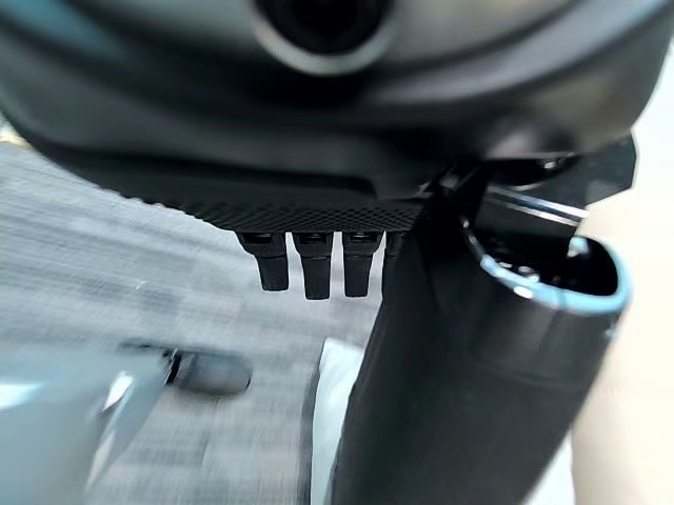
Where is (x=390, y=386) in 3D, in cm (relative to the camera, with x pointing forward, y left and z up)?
(7.3, -0.9, -2.8)

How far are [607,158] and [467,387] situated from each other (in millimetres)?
51

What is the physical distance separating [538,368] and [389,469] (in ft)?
0.140

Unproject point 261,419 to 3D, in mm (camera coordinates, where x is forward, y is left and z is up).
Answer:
(581, 164, -281)

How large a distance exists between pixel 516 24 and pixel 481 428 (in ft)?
0.221

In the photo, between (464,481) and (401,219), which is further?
(401,219)

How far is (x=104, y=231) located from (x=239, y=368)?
0.349 m

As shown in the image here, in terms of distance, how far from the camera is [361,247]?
0.133m

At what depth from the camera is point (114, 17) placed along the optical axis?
4.0 cm

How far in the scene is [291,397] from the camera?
60.6cm

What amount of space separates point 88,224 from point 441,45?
0.722 meters

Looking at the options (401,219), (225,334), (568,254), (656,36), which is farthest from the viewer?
(225,334)

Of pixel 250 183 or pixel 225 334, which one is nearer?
pixel 250 183

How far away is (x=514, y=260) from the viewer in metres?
0.064

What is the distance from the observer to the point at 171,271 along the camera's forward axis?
23.39 inches

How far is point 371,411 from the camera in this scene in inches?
3.09

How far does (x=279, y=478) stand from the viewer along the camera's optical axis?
1.870 ft

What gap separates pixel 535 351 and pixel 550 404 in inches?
0.50

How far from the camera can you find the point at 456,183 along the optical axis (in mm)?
68

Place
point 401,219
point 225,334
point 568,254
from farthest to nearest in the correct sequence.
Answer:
point 225,334, point 401,219, point 568,254

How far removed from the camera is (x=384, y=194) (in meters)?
0.071

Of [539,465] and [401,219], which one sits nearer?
[539,465]

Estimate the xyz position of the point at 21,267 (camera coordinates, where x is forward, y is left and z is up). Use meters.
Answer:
(0.531, 0.555, -0.005)
